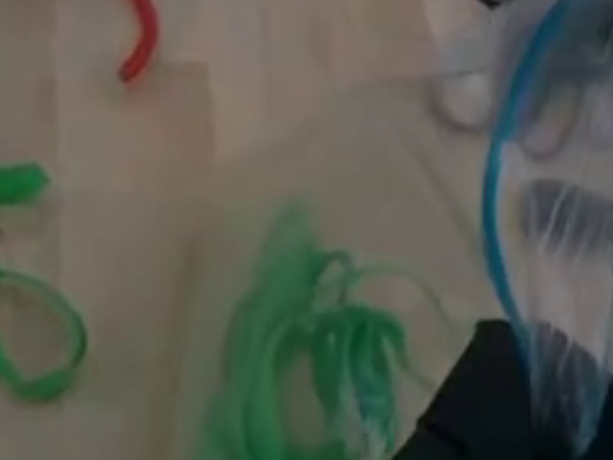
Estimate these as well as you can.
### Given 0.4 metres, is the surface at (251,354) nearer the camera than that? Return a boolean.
true

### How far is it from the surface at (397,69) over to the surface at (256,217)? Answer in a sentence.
The Euclidean distance from the surface at (397,69) to the surface at (256,217) measures 0.083 metres.

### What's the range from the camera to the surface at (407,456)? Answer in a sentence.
The surface at (407,456) has a depth from the camera of 0.068 metres.

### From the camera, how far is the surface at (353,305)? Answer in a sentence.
Relative to the camera, the surface at (353,305) sits at a depth of 0.233 metres.

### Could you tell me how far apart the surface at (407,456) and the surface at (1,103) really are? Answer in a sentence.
In the real scene, the surface at (407,456) and the surface at (1,103) are separated by 0.196 metres, point to point.

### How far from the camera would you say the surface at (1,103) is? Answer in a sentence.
Looking through the camera, the surface at (1,103) is about 0.233 metres away.

